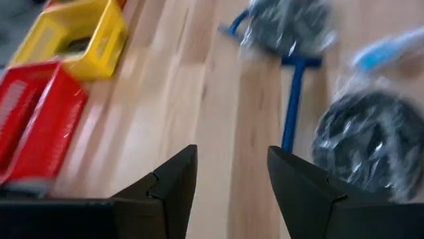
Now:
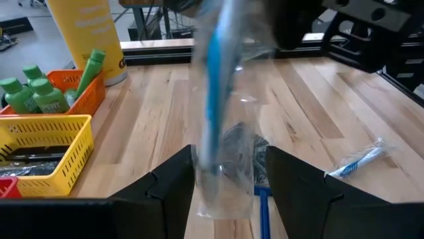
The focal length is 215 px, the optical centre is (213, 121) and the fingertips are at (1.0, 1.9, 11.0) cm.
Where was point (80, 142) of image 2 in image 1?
[109, 23]
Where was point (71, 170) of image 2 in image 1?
[108, 51]
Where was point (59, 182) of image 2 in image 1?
[98, 62]
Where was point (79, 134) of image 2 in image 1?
[103, 14]
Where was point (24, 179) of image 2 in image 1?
[68, 61]
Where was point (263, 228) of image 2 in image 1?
[288, 113]
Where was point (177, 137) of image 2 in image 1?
[209, 10]
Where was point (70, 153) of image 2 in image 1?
[99, 31]
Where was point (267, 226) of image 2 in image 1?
[293, 111]
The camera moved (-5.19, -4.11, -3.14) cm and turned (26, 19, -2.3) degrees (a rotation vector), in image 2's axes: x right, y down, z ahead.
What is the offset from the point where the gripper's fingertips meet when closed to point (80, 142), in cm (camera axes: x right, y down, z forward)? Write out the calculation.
In image 1: (109, 23)
Lens distortion: small
Without the rotation = (109, 23) rotated by (-26, -19, 2.3) degrees = (22, 111)
Shift in x = 22 - 80 = -58 px
Pixels from centre = 22 - 213 = -191 px
Depth = (focal length * move right - pixels from centre * move ahead) / shift = (215 * (-5.19) - (-191) * (-3.14)) / (-58) = (-1115.85 - 599.74) / (-58) = -1715.59 / (-58) = 29.6 cm
Right of the camera: about -18.5 cm
Down from the camera: about 2.9 cm
From the fingertips = (right, down, depth) - fingertips = (-18.5, 2.9, 29.6) - (1.0, 1.9, 11.0) = (-19.5, 1.0, 18.6) cm
Between the fingers? no
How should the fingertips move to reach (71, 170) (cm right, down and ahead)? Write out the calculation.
In image 1: (108, 51)
Lens distortion: small
Without the rotation = (108, 51) rotated by (-26, -19, 2.3) degrees = (9, 141)
Shift in x = 9 - 71 = -62 px
Pixels from centre = 9 - 213 = -204 px
Depth = (focal length * move right - pixels from centre * move ahead) / shift = (215 * (-5.19) - (-204) * (-3.14)) / (-62) = (-1115.85 - 640.56) / (-62) = -1756.41 / (-62) = 28.3 cm
Right of the camera = (x - centre x) * depth / focal length = (71 - 213) * 28.3 / 215 = -18.7 cm
Down from the camera = (y - centre y) * depth / focal length = (170 - 121) * 28.3 / 215 = 6.4 cm
From the fingertips = (right, down, depth) - fingertips = (-18.7, 6.4, 28.3) - (1.0, 1.9, 11.0) = (-19.7, 4.5, 17.3) cm
Between the fingers? no
